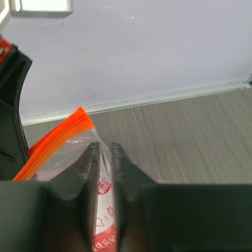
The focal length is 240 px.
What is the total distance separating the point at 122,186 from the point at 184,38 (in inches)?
18.61

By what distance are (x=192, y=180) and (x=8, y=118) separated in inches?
12.01

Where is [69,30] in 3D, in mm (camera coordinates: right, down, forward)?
(-106, -180, 437)

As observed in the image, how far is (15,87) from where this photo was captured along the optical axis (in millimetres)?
171

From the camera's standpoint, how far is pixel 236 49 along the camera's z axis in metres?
0.537

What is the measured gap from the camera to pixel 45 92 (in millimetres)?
531

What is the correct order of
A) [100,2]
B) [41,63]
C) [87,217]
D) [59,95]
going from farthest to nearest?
1. [59,95]
2. [41,63]
3. [100,2]
4. [87,217]

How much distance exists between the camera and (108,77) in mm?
532

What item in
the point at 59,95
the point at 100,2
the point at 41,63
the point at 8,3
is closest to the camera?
the point at 8,3

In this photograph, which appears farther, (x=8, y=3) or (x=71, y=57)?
(x=71, y=57)

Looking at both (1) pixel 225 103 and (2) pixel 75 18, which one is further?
(1) pixel 225 103

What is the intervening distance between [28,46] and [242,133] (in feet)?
1.427

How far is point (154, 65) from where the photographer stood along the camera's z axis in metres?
0.531

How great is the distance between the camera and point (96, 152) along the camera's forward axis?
12.9 cm

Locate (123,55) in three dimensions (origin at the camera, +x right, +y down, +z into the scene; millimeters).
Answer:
(-5, -148, 498)

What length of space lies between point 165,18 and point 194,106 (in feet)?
0.603

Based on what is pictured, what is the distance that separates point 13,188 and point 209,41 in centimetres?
54.6

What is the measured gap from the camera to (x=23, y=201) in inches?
1.32

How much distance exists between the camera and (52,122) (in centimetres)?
49.7

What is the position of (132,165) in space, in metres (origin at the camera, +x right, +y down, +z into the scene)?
(0.003, 0.017, 0.105)

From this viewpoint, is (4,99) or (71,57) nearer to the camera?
(4,99)

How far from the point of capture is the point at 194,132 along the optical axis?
458mm

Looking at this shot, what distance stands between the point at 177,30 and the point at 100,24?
15.4 cm
